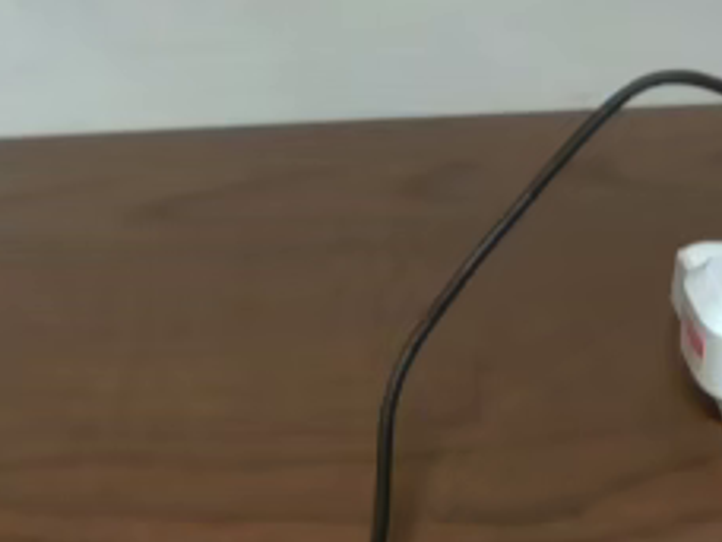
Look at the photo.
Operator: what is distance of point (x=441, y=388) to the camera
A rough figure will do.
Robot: 389 mm
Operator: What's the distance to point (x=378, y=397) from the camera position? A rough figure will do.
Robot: 388 mm
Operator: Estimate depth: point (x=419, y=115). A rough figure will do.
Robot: 615 mm
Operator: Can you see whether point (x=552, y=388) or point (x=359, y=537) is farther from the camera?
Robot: point (x=552, y=388)
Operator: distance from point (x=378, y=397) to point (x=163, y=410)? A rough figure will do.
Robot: 81 mm
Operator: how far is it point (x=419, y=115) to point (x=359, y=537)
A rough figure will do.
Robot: 341 mm
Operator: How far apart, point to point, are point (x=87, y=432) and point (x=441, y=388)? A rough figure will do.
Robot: 132 mm
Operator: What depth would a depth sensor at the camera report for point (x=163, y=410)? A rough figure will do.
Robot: 391 mm
